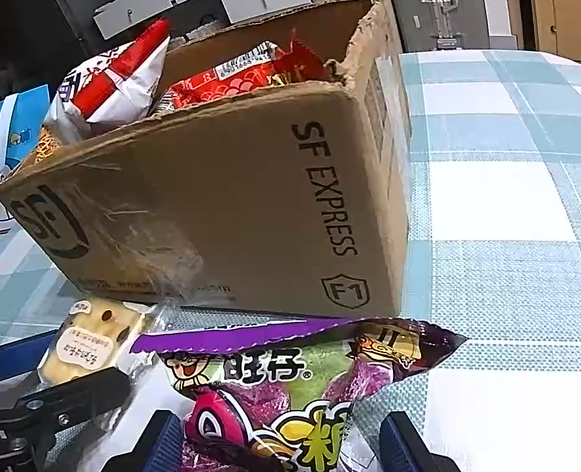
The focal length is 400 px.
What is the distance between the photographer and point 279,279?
0.601 feet

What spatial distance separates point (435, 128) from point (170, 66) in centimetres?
22.7

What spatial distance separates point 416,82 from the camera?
411 millimetres

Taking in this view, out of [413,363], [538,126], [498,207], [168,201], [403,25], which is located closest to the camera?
[413,363]

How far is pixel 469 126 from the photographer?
31.0cm

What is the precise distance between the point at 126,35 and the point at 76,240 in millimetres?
2488

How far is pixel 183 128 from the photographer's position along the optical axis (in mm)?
137

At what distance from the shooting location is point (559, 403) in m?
0.128

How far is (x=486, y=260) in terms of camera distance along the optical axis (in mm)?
197

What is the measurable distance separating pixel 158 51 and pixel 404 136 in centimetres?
16.3

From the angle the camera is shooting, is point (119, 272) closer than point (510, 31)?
Yes

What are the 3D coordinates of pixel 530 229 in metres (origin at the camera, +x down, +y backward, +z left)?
(-0.010, -0.205, -0.139)

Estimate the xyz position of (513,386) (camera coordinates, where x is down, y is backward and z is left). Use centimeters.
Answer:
(5.9, -14.1, -9.5)

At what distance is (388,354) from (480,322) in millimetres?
74

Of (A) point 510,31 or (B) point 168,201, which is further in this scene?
(A) point 510,31

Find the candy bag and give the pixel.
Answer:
[294, 424]

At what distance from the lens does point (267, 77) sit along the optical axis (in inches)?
6.86

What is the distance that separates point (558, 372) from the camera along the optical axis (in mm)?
138
